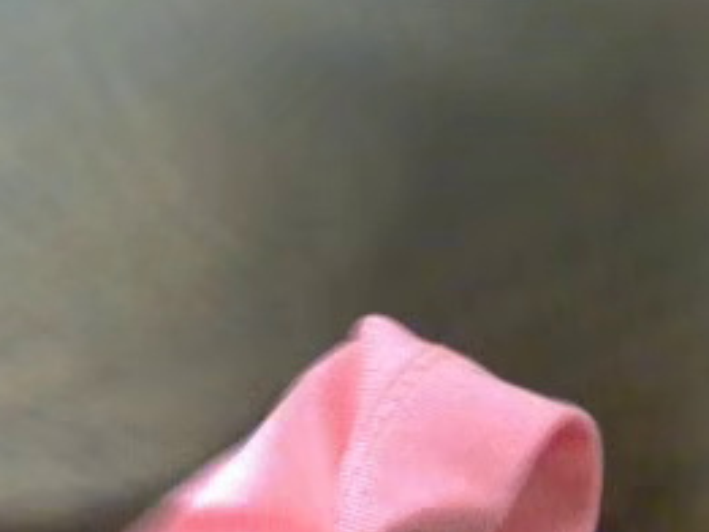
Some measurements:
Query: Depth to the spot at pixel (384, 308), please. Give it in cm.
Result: 14.6
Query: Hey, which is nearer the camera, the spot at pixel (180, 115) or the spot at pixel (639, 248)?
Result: spot at pixel (639, 248)
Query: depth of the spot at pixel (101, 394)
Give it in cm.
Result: 15.3
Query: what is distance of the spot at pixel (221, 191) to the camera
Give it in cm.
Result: 15.6
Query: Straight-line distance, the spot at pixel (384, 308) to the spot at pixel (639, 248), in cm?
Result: 4.2
